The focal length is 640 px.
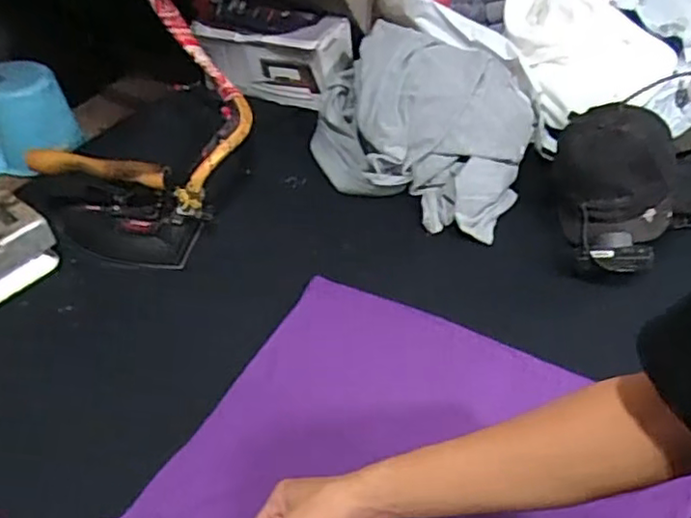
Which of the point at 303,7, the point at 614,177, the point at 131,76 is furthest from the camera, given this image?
the point at 131,76

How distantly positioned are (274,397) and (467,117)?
1.569 feet

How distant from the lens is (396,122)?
928mm

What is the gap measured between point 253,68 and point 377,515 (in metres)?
0.79

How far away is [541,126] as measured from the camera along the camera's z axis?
3.357ft

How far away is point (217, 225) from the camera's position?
2.996 feet

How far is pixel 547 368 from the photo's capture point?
28.10 inches

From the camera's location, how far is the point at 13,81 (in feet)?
3.35

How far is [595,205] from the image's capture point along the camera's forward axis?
33.05 inches

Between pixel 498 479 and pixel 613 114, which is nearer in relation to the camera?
pixel 498 479

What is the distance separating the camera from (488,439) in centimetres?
50.3

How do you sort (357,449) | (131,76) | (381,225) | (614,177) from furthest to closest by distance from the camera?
(131,76) > (381,225) > (614,177) > (357,449)

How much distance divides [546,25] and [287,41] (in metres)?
0.42

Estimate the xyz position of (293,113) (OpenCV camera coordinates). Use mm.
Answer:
(-79, -242, 1121)

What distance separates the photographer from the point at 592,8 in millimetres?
1021

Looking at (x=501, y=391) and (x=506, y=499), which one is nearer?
(x=506, y=499)

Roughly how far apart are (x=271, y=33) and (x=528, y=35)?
412 millimetres

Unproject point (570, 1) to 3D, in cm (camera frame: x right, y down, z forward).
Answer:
(36.0, -40.5, 100.7)

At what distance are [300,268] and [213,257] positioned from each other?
0.12 metres

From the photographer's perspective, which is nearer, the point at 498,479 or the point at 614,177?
the point at 498,479

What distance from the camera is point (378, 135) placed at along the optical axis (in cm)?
92.6

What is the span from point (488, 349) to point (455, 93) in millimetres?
401

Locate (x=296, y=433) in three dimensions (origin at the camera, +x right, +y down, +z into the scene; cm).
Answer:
(-5.0, 19.3, 70.0)
